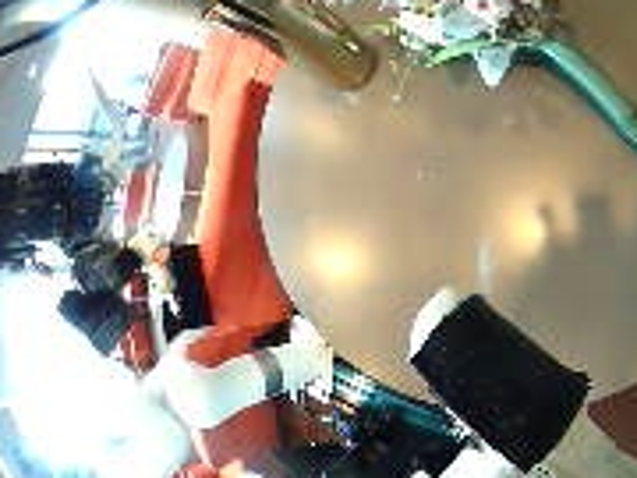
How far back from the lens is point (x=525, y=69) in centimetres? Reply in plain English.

Maybe 25.5 centimetres.

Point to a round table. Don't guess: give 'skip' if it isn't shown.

(x=567, y=277)

